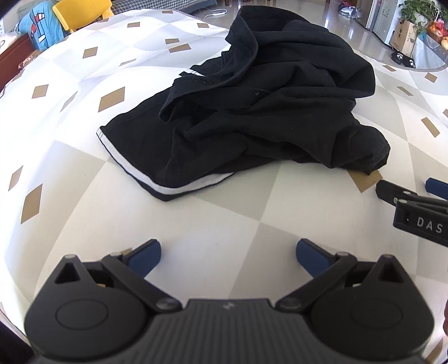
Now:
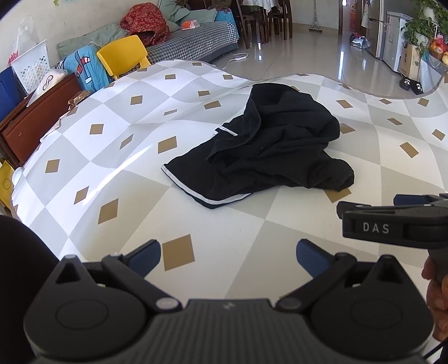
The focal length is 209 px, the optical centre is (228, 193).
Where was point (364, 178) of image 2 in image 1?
[395, 158]
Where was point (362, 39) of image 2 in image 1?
[352, 9]
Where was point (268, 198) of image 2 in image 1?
[263, 182]
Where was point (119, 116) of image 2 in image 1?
[68, 72]
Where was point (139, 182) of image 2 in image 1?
[68, 157]
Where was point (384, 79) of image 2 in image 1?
[372, 49]
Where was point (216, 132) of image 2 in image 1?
[180, 76]
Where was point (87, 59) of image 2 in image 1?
[41, 16]
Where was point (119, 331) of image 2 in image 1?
on the gripper
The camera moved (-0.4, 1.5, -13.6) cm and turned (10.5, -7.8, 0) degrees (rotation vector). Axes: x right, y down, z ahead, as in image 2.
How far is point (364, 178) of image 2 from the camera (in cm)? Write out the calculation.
Match in image 1: (395, 158)
Lens distortion: too large to triangulate
Depth by eye ≈ 30.9 cm
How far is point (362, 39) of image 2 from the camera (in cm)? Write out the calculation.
Match in image 1: (352, 9)
Lens distortion: too large to triangulate
Depth by eye ≈ 206.6 cm
